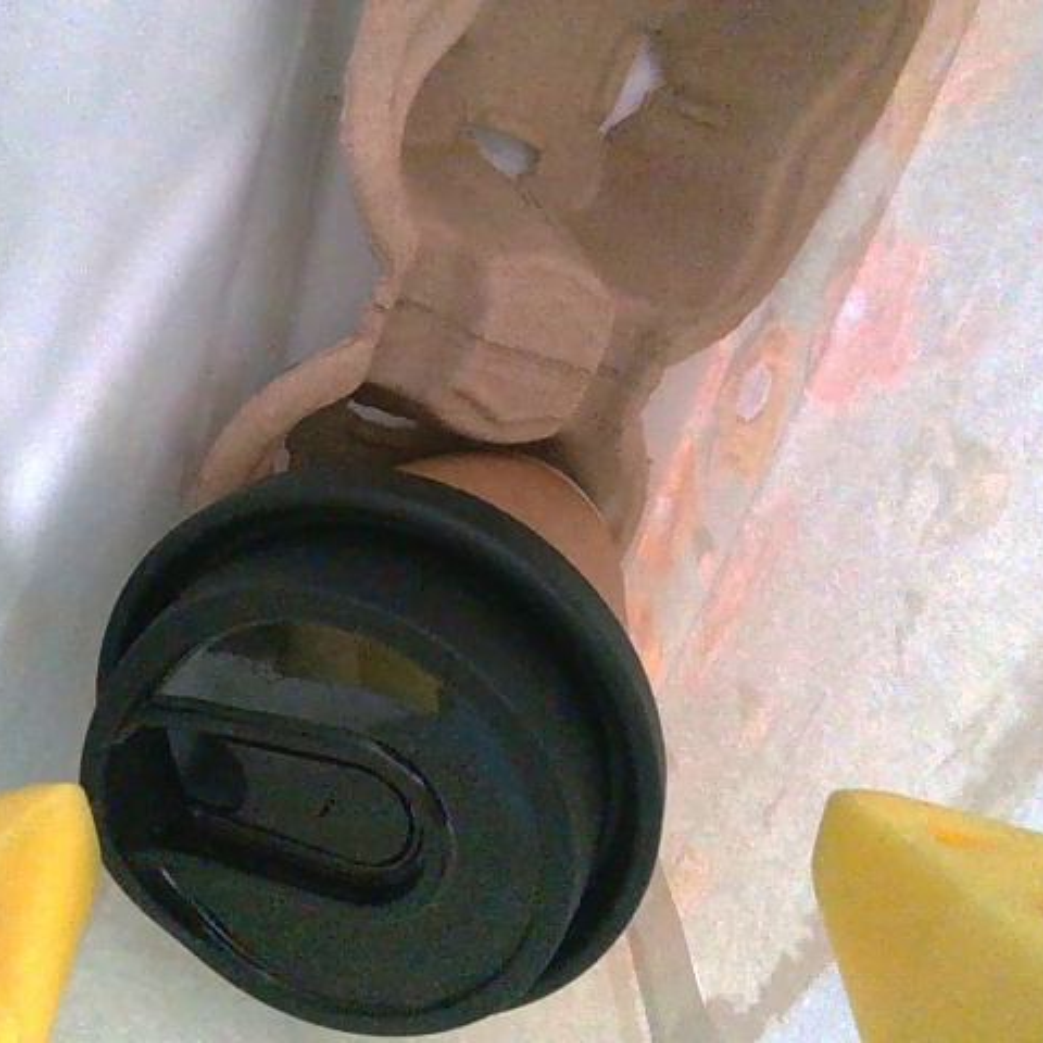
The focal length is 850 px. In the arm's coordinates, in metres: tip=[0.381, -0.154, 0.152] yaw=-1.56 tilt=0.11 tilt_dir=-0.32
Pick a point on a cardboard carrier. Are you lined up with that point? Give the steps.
Cardboard carrier: pixel (553, 240)
Going straight down, the gripper lands at: (449, 756)
Gap right in the picture ≈ 0.021 m
Gap up in the picture ≈ 0.057 m
Picture right, in the arm's axes = (cos(yaw), sin(yaw)) = (cos(-1.56), sin(-1.56)) = (0.011, -1.000)
Picture up, in the arm's axes = (-sin(yaw), cos(yaw)) = (1.000, 0.011)
Move = gap right * picture right + gap up * picture up = 0.021 * (0.011, -1.000) + 0.057 * (1.000, 0.011) = (0.057, -0.020) m
Goal = tip + move = (0.381, -0.154) + (0.057, -0.020) = (0.438, -0.174) m
Distance to move = sqrt(0.057^2 + (-0.020)^2) = 0.060 m
Lined up (within 0.02 m)? 0.060 >= 0.02, so no
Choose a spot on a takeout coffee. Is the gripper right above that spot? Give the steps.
Takeout coffee: pixel (374, 761)
Going straight down, the gripper lands at: (449, 756)
Gap right in the picture ≈ -0.010 m
Gap up in the picture ≈ -0.003 m
Picture right, in the arm's axes = (cos(yaw), sin(yaw)) = (cos(-1.56), sin(-1.56)) = (0.011, -1.000)
Picture up, in the arm's axes = (-sin(yaw), cos(yaw)) = (1.000, 0.011)
Move = gap right * picture right + gap up * picture up = -0.010 * (0.011, -1.000) + (-0.003) * (1.000, 0.011) = (-0.003, 0.010) m
Goal = tip + move = (0.381, -0.154) + (-0.003, 0.010) = (0.378, -0.144) m
Distance to move = sqrt((-0.003)^2 + 0.010^2) = 0.010 m
Lined up (within 0.02 m)? 0.010 < 0.02, so yes
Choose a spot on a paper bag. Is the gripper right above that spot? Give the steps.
Paper bag: pixel (72, 329)
Going straight down, the gripper lands at: (449, 756)
Gap right in the picture ≈ -0.091 m
Gap up in the picture ≈ 0.034 m
Picture right, in the arm's axes = (cos(yaw), sin(yaw)) = (cos(-1.56), sin(-1.56)) = (0.011, -1.000)
Picture up, in the arm's axes = (-sin(yaw), cos(yaw)) = (1.000, 0.011)
Move = gap right * picture right + gap up * picture up = -0.091 * (0.011, -1.000) + 0.034 * (1.000, 0.011) = (0.033, 0.091) m
Goal = tip + move = (0.381, -0.154) + (0.033, 0.091) = (0.414, -0.063) m
Distance to move = sqrt(0.033^2 + 0.091^2) = 0.097 m
Lined up (within 0.02 m)? 0.097 >= 0.02, so no
